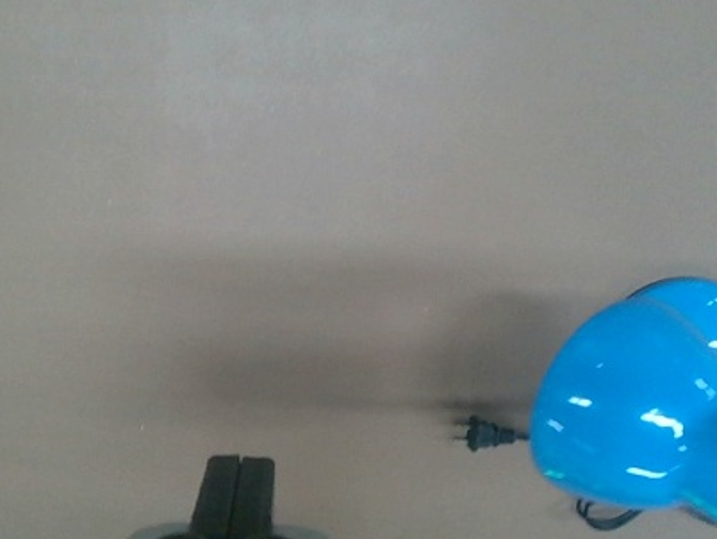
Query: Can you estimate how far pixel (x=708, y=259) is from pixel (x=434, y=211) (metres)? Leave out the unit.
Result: 0.230
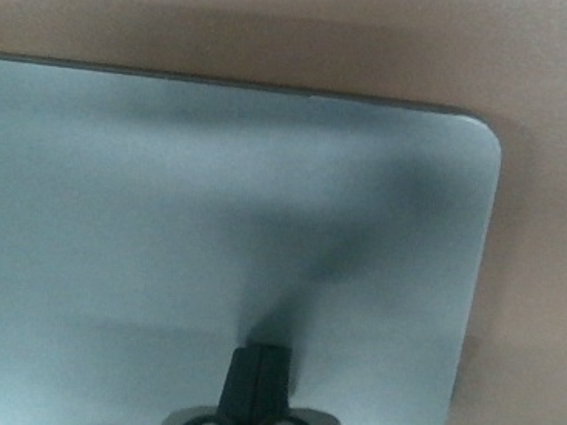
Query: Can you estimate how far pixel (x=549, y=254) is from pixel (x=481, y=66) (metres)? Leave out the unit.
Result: 0.052
